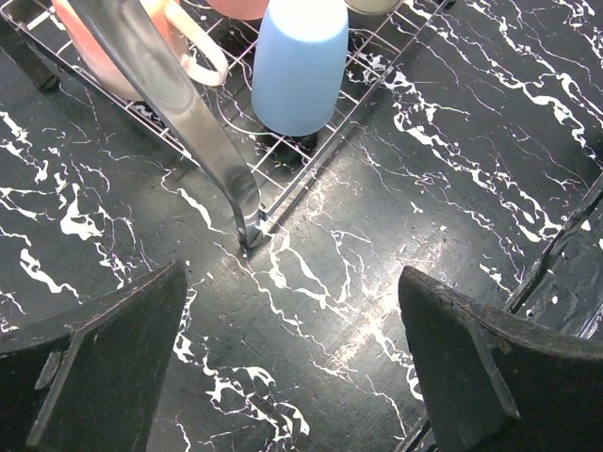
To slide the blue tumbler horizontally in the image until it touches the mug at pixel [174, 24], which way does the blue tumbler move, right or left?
Left.

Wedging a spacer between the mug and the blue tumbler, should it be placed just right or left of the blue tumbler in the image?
Left.

